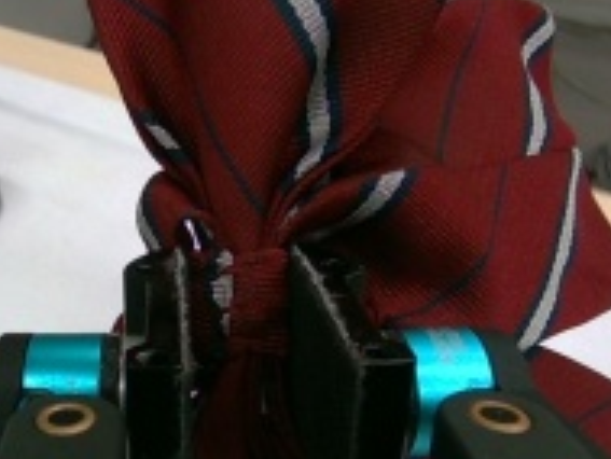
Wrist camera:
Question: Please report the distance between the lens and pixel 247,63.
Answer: Depth: 3.9 inches.

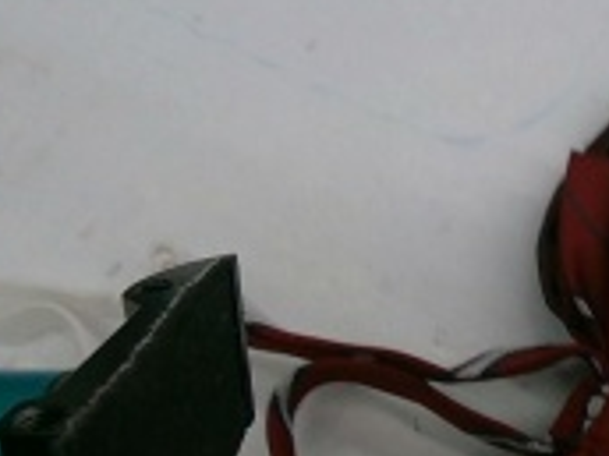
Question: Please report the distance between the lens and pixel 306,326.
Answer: Depth: 7.7 inches.

